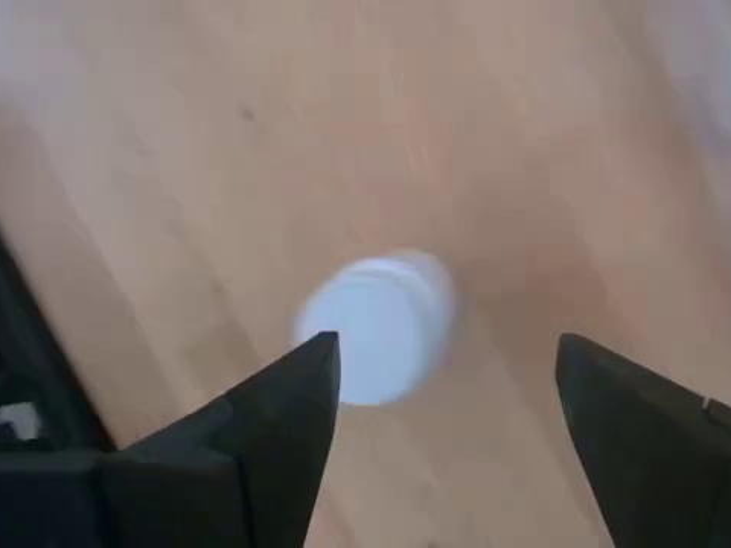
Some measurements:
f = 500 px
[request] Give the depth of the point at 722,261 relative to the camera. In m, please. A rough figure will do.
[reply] 0.16
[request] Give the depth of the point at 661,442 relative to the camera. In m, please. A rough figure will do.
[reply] 0.06
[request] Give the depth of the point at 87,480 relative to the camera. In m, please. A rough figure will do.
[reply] 0.04
